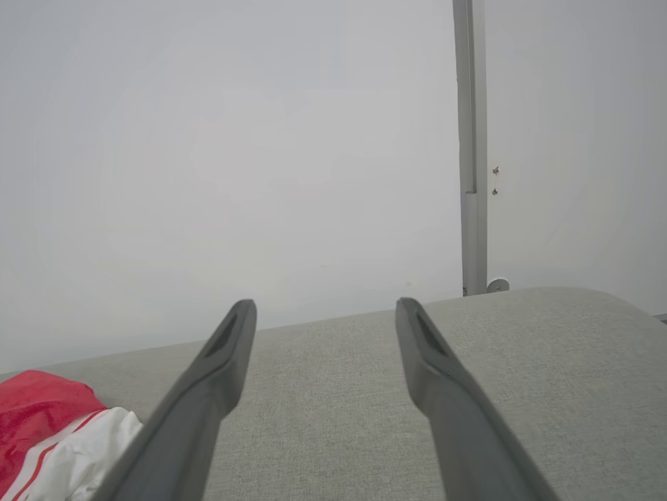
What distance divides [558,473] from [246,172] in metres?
0.52

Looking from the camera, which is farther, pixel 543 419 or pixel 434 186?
pixel 434 186

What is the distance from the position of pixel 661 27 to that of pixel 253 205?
759mm

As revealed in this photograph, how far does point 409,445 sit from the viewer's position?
0.28 m

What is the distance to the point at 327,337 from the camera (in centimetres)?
43.8

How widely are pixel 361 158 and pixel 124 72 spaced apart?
1.257 ft

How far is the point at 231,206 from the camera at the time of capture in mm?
579

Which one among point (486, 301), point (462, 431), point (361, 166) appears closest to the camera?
point (462, 431)

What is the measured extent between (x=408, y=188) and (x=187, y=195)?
0.37m

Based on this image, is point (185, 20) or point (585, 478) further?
point (185, 20)

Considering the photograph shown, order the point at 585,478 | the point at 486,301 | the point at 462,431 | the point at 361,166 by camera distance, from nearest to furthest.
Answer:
the point at 462,431 → the point at 585,478 → the point at 486,301 → the point at 361,166

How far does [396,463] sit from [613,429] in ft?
0.56

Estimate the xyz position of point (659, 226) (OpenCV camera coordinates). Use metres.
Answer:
(0.667, -0.049, 0.711)

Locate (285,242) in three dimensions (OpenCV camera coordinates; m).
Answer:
(-0.085, -0.013, 0.609)

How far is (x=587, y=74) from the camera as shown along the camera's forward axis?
1.956ft

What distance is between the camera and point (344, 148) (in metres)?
0.56

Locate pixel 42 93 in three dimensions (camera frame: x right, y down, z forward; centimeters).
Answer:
(-44.8, -24.2, 49.5)

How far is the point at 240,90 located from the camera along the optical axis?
51.3 centimetres

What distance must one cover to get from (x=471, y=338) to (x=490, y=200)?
0.38m

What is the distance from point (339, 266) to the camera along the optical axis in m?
0.63

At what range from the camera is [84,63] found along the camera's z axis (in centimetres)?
48.5

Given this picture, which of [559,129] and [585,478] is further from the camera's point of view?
[559,129]

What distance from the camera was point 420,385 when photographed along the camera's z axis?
0.270ft
